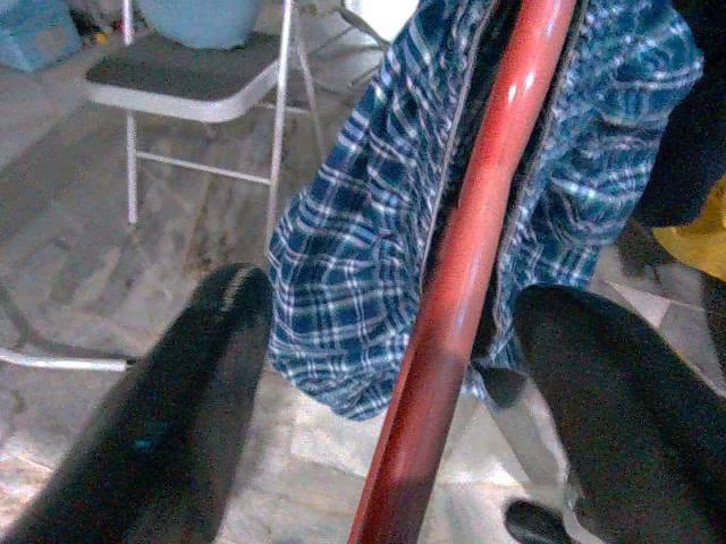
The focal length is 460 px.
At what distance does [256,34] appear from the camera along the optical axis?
1.095 m

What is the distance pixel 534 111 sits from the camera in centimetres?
11.1

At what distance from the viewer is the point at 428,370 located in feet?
0.314

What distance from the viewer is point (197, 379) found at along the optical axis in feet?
0.204

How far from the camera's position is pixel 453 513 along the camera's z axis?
80.6 centimetres

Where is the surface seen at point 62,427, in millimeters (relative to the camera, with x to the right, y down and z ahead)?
(-588, 304, 881)

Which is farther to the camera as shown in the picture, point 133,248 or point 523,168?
point 133,248

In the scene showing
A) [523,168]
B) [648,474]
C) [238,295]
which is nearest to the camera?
[648,474]

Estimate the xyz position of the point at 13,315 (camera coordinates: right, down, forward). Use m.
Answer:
(-0.808, 0.102, 1.040)

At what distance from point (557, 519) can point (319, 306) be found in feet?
2.479

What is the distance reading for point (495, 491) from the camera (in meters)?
0.829

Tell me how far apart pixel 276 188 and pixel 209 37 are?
361mm

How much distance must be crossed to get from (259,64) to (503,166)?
1016 millimetres

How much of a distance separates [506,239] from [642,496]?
68 millimetres

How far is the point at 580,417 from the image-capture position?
78 mm

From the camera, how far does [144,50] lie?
1.031 metres

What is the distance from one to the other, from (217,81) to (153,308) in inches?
20.68

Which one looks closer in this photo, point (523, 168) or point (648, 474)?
point (648, 474)

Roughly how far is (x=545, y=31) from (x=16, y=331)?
1240 millimetres

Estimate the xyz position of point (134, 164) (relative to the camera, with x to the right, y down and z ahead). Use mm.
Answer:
(-599, -276, 1177)

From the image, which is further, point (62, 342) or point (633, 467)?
point (62, 342)

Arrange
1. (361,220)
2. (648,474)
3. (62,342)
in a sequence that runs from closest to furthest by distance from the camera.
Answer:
(648,474) → (361,220) → (62,342)

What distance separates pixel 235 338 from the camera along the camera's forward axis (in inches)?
2.88
